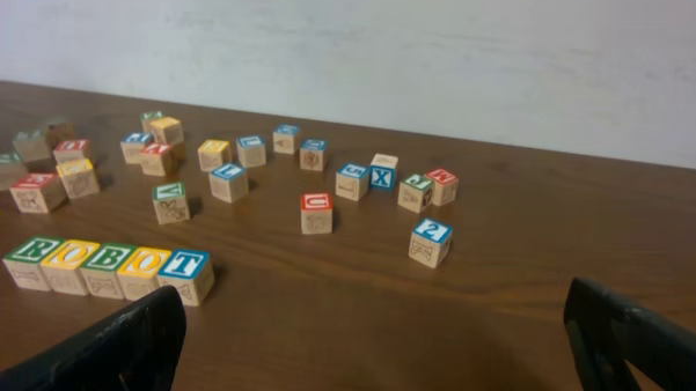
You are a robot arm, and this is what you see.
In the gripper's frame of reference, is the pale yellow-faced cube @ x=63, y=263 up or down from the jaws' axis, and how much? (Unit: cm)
In gripper coordinates, the vertical correction needed to align with the pale yellow-faced cube @ x=63, y=263 is 10.7 centimeters down.
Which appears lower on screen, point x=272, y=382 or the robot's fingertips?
Point x=272, y=382 is lower in the image.
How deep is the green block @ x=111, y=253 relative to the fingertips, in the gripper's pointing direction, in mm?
The approach-axis offset between the TCP and the green block @ x=111, y=253 is 175 millimeters.
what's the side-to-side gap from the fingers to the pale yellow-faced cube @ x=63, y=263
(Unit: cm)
Centering the tool tip on the pale yellow-faced cube @ x=63, y=263 calls for a sideways translation of 23.7 centimeters to the left.
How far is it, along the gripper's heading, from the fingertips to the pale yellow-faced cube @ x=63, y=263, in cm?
Along the tool axis, the pale yellow-faced cube @ x=63, y=263 sits beyond the tool tip by 16.3 centimeters.
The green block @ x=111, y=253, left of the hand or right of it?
The green block @ x=111, y=253 is positioned to the gripper's left.
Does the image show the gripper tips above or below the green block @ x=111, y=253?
The gripper tips appear below the green block @ x=111, y=253 in the image.
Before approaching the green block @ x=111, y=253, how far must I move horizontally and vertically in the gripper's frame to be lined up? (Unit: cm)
The alignment correction needed for the green block @ x=111, y=253 in gripper coordinates is 20.6 centimeters to the left and 10.7 centimeters down.
